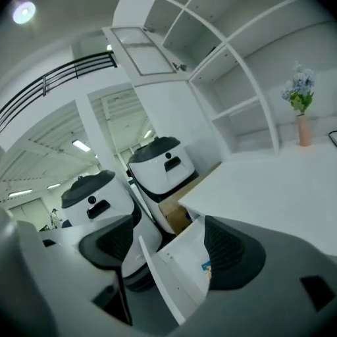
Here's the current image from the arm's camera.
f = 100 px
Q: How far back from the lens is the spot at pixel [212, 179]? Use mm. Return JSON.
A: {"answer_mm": 419}
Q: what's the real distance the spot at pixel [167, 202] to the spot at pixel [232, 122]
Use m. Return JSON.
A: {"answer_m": 0.675}
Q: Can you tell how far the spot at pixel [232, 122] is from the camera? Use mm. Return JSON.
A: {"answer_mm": 563}
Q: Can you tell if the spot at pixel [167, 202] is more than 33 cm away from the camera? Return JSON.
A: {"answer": true}
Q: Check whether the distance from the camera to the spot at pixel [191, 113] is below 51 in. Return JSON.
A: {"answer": true}
